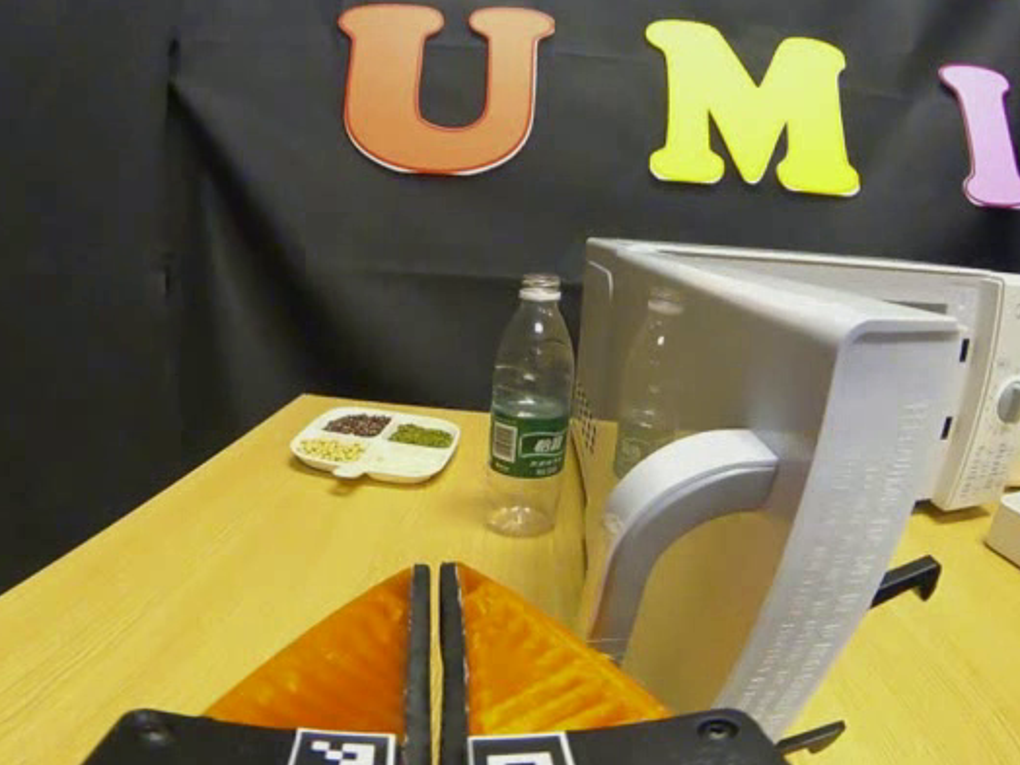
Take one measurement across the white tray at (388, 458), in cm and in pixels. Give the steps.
Real size: about 15.8 cm
Edges: (293, 438), (456, 448)
Size in pixels = sqrt((456 - 293)^2 + (448 - 438)^2) = 163 px
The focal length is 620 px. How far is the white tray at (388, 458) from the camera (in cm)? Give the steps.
Depth = focal length * real size / size in pixels = 620 * 15.8 / 163 = 60.1 cm
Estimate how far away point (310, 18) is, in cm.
80.9
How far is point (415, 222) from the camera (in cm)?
83.4
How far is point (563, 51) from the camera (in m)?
0.82
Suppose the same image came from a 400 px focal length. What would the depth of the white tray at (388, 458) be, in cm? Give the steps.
Depth = focal length * real size / size in pixels = 400 * 15.8 / 163 = 38.8 cm
